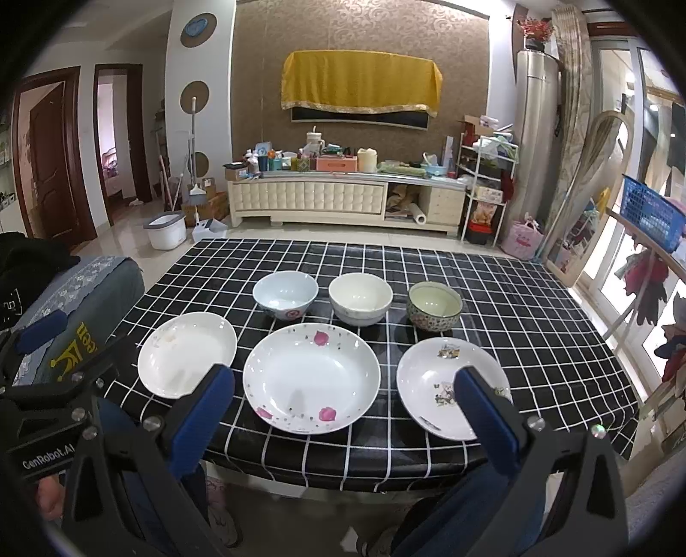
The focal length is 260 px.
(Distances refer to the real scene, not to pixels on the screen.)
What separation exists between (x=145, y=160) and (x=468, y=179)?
12.259 feet

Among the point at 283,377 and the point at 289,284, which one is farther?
the point at 289,284

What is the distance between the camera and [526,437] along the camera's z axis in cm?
6.0

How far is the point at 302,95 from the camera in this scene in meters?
1.494

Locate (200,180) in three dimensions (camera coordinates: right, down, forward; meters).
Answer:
(-1.234, -0.943, 1.860)

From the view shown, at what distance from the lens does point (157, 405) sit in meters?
0.287

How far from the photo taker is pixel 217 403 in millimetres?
89

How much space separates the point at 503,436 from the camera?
0.066 metres

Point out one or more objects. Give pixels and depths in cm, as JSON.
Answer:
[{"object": "rose plate", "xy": [311, 377], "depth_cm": 35.9}, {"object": "cartoon plate", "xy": [446, 381], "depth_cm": 35.3}]

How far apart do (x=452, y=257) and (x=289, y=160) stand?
141.3 cm

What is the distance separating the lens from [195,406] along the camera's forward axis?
0.248 ft

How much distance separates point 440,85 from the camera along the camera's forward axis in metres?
1.379

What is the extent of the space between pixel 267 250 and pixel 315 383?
1.404ft

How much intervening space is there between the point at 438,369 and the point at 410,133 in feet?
6.218

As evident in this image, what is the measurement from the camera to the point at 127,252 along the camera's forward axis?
5.090ft

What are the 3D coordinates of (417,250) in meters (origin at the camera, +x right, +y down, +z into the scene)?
(0.203, -0.112, 0.703)

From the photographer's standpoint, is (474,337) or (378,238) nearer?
(474,337)

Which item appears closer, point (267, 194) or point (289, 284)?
point (289, 284)
